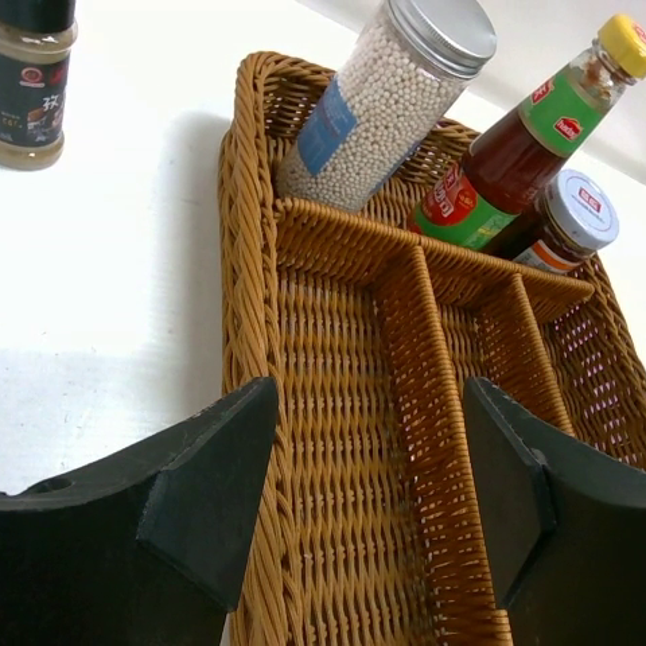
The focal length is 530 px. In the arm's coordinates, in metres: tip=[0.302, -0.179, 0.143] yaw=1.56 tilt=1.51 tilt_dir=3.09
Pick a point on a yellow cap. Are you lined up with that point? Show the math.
Yellow cap: pixel (629, 46)
Where the gripper would land if lowered straight down: (221, 504)
Offset right in the image ≈ 0.099 m
Offset up in the image ≈ 0.182 m
Image right, in the arm's axes = (cos(yaw), sin(yaw)) = (cos(1.56), sin(1.56)) = (0.011, 1.000)
Image up, in the arm's axes = (-sin(yaw), cos(yaw)) = (-1.000, 0.011)
Move = offset right · image right + offset up · image up = 0.099 · (0.011, 1.000) + 0.182 · (-1.000, 0.011) = (-0.181, 0.101) m
New position = tip + move = (0.302, -0.179) + (-0.181, 0.101) = (0.121, -0.078) m
Distance to move = √((-0.181)² + 0.101²) = 0.207 m
Lined up (within 0.02 m)? 0.207 ≥ 0.02, so no
